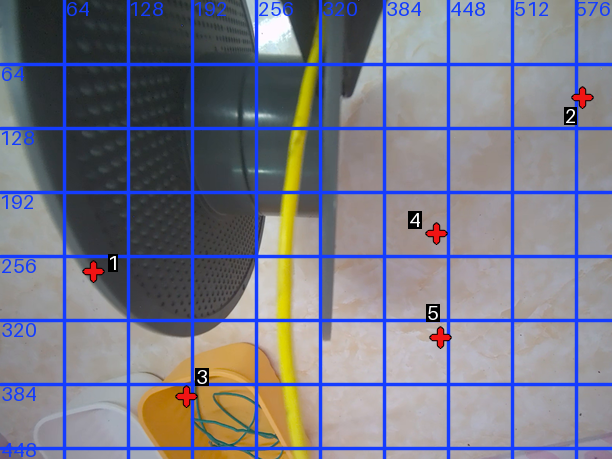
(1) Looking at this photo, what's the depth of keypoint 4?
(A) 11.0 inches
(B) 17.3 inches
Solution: (A) 11.0 inches
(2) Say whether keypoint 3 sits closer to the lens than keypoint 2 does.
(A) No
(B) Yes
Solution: (A) No
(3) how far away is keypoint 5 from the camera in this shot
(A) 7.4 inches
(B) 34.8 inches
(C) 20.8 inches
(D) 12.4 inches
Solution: (D) 12.4 inches
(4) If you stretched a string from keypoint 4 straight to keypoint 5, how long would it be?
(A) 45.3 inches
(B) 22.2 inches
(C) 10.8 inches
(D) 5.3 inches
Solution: (D) 5.3 inches
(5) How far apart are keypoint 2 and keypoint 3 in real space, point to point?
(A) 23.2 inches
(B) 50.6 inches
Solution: (A) 23.2 inches
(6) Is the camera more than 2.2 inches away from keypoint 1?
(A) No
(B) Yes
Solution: (B) Yes
